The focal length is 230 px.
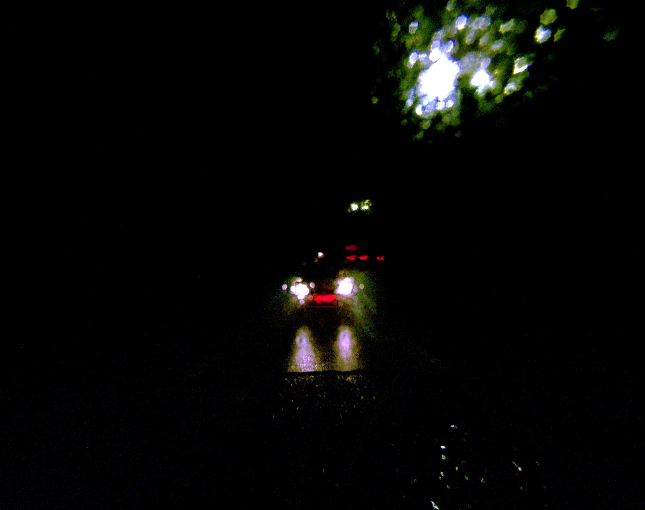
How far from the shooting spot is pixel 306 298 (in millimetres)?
6117

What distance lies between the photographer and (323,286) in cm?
593

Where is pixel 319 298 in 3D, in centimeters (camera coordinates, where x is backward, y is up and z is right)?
(-584, -107, -11)

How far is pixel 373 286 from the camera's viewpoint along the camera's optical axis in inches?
451

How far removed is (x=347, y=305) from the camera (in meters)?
6.06

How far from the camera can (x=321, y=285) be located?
236 inches

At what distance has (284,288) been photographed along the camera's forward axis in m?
12.2

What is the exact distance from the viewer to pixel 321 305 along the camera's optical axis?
5.84m

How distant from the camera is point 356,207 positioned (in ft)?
133

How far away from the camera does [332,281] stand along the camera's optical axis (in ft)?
19.5

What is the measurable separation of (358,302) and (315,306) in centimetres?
255

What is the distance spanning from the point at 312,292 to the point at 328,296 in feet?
1.54

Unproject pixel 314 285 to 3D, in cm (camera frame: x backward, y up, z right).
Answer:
(-633, -78, -25)

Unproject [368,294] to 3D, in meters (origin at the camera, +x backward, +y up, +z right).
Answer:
(-9.28, -1.53, 1.85)

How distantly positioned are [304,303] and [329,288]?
772 millimetres

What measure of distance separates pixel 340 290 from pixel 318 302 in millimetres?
725
